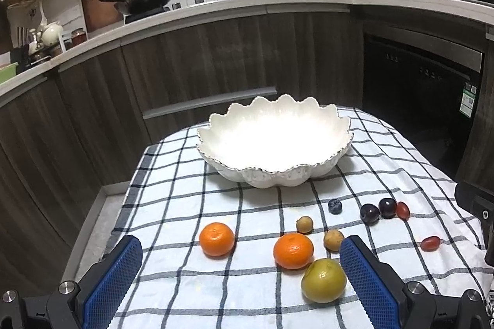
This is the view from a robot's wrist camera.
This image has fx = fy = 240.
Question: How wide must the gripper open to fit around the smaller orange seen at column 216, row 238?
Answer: Something like 0.044 m.

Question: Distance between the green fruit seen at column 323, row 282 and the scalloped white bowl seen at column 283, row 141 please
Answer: I'd say 0.337 m.

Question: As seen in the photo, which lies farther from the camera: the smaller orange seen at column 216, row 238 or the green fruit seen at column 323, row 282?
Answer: the smaller orange

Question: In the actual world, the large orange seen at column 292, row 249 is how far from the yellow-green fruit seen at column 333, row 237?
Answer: About 0.058 m apart.

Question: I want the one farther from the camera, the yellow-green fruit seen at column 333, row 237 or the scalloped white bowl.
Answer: The scalloped white bowl is more distant.

